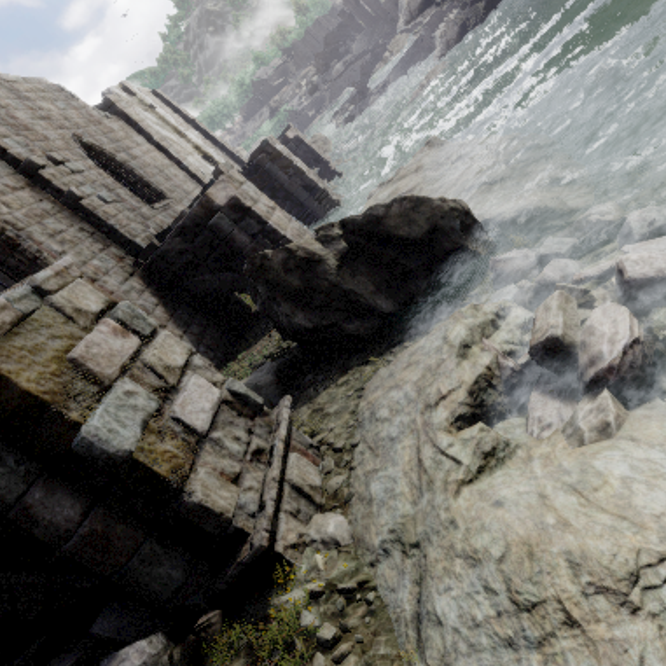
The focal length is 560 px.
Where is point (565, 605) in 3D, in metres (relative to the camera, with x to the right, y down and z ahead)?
(1.36, 1.55, 3.34)

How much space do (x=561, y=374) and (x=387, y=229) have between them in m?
3.98

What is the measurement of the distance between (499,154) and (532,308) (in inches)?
216

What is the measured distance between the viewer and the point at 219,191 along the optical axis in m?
13.2

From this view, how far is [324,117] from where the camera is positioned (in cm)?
4767

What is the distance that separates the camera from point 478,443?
5.03 metres

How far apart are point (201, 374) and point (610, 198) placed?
6.05 m

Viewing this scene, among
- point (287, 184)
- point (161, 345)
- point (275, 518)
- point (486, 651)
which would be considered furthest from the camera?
point (287, 184)

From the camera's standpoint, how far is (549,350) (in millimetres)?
5418

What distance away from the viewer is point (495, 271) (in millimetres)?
7737

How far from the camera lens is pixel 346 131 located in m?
36.3

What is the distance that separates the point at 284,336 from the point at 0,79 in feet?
42.8

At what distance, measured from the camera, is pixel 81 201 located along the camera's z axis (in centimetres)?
1348

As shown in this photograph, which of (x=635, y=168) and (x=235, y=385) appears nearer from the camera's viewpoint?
(x=235, y=385)

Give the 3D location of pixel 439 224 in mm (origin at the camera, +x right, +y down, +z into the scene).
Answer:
(1708, -1739, 8599)

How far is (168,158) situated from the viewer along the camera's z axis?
22570mm

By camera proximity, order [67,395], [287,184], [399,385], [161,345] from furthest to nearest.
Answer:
[287,184] → [399,385] → [161,345] → [67,395]

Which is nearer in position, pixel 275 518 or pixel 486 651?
pixel 486 651

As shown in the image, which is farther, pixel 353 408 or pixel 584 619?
pixel 353 408

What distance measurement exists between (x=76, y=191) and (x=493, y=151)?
31.6 feet

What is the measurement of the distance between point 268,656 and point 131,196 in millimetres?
14750

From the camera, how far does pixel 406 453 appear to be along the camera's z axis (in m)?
5.92

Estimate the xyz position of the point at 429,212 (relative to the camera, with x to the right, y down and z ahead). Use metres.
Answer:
(1.53, -1.92, 8.53)
